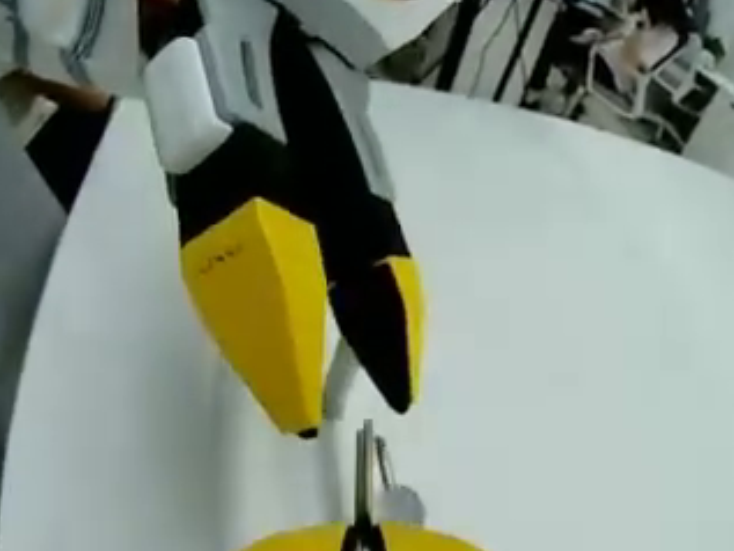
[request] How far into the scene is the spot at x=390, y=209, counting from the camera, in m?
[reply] Its depth is about 0.172 m.
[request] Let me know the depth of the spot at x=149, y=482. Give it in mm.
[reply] The camera is 191 mm from the spot at x=149, y=482.
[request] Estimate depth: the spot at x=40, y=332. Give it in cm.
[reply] That's 22.9 cm.
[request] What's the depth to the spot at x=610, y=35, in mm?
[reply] Roughly 1971 mm from the viewpoint.
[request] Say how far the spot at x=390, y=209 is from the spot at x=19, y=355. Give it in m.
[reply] Close to 0.226 m.
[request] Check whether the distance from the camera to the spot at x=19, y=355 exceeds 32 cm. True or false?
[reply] false
